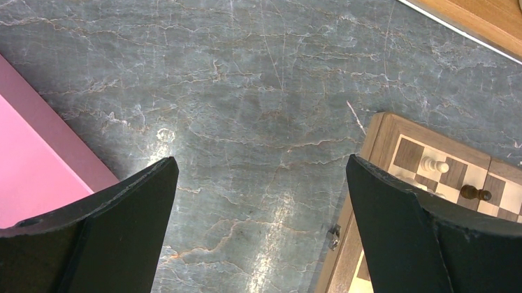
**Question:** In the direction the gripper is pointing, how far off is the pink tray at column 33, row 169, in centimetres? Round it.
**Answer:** Approximately 6 cm.

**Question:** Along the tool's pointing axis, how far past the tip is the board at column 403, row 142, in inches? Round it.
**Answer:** Something like 4 in.

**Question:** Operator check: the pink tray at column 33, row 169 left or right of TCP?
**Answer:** From what I can see, left.

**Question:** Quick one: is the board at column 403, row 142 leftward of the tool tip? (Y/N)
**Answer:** N

